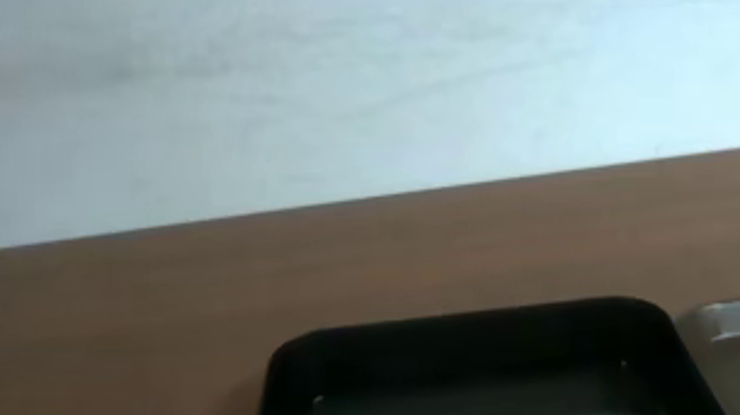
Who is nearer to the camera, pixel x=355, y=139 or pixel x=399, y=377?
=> pixel x=399, y=377
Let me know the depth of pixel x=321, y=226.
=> ~597 millimetres
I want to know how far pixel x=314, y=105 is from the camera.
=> ~607 millimetres
